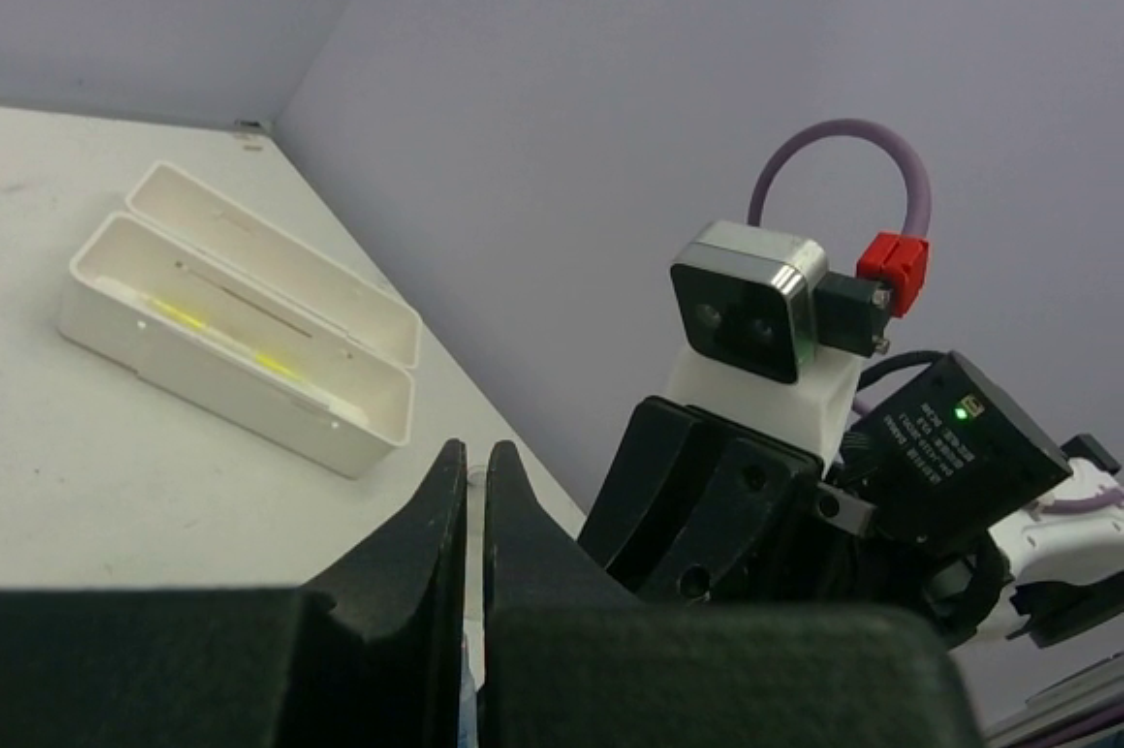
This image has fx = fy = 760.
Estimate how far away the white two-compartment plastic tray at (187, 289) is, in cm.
57.4
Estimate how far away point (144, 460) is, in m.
0.509
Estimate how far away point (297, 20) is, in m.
0.871
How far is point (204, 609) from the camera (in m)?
0.034
